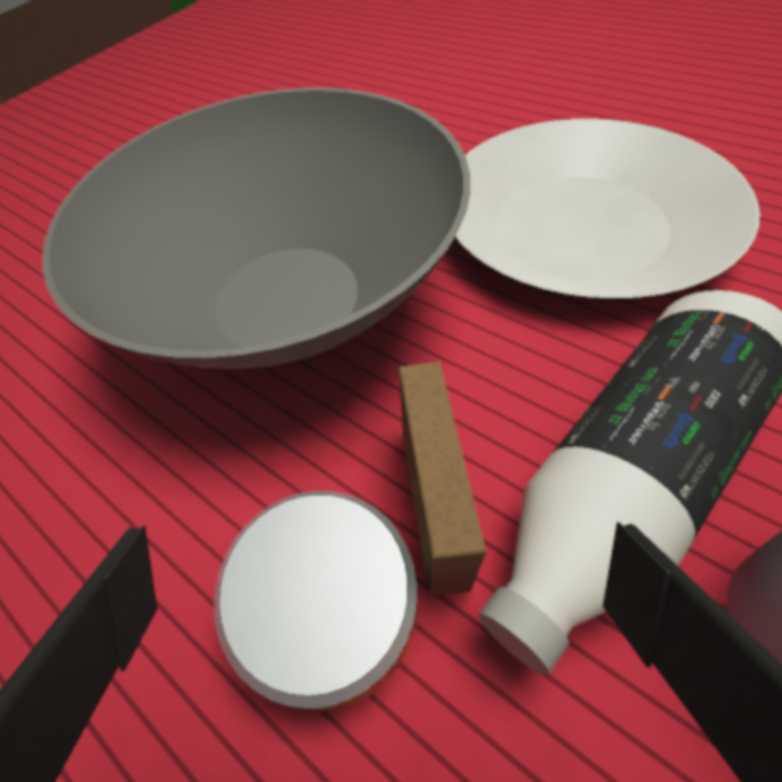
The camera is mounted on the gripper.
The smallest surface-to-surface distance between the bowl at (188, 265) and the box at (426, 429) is 2.4 cm.
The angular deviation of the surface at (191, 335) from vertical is 44 degrees.
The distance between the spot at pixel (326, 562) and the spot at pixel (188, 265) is 23.3 cm.
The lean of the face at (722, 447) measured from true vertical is 50 degrees.
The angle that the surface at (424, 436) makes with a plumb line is 90 degrees.
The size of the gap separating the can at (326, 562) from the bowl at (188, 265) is 6.2 cm.
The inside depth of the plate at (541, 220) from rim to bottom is 2.4 cm.
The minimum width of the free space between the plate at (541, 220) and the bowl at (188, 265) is 3.4 cm.
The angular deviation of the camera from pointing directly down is 35 degrees.
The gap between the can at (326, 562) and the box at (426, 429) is 0.6 cm.
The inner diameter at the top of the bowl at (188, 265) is 22.8 cm.
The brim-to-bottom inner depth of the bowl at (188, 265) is 8.1 cm.
